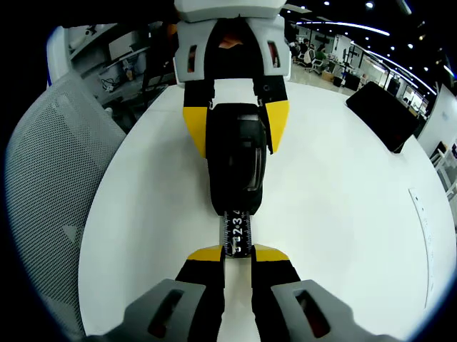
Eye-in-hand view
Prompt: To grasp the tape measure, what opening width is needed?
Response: ~22 millimeters.

